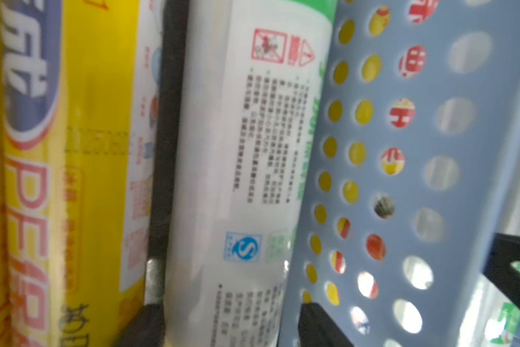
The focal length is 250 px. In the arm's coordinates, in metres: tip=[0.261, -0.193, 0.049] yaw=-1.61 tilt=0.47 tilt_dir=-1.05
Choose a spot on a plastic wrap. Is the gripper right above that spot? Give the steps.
Plastic wrap: pixel (80, 5)
Spot straight below the gripper: (226, 316)
Error right in the picture ≈ -0.038 m
Error up in the picture ≈ 0.093 m
Picture right, in the arm's axes = (cos(yaw), sin(yaw)) = (cos(-1.61), sin(-1.61)) = (-0.039, -0.999)
Picture up, in the arm's axes = (-sin(yaw), cos(yaw)) = (0.999, -0.039)
Move = error right · picture right + error up · picture up = -0.038 · (-0.039, -0.999) + 0.093 · (0.999, -0.039) = (0.094, 0.034) m
New position = tip + move = (0.261, -0.193) + (0.094, 0.034) = (0.355, -0.159) m
Distance to move = √(0.094² + 0.034²) = 0.100 m
Lined up (within 0.02 m)? 0.100 ≥ 0.02, so no
